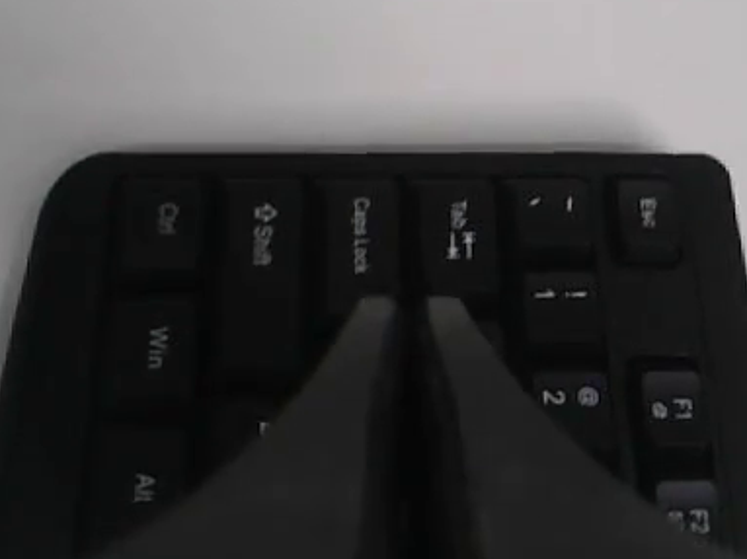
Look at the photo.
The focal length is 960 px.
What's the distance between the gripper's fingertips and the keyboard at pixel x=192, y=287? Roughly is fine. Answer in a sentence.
Measured from the fingertips, the keyboard at pixel x=192, y=287 is 7 centimetres away.
